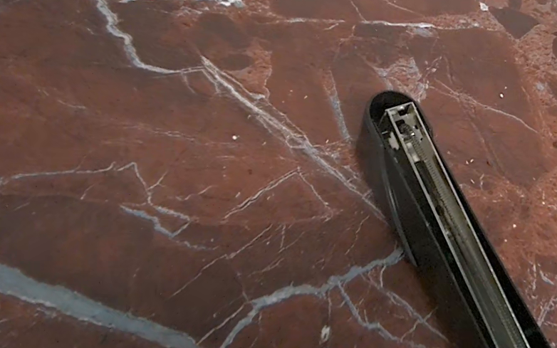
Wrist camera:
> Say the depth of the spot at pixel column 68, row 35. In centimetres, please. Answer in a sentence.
From the lens, the spot at pixel column 68, row 35 is about 23.1 cm away.
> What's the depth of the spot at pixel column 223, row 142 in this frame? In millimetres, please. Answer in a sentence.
The range from the camera to the spot at pixel column 223, row 142 is 214 mm.
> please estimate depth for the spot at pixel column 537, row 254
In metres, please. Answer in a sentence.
The range from the camera to the spot at pixel column 537, row 254 is 0.200 m.
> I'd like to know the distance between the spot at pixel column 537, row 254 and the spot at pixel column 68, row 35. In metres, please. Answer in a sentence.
Measured in 3D, the distance from the spot at pixel column 537, row 254 to the spot at pixel column 68, row 35 is 0.226 m.
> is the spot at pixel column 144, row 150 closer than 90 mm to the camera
No
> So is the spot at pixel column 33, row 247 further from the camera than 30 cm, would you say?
No
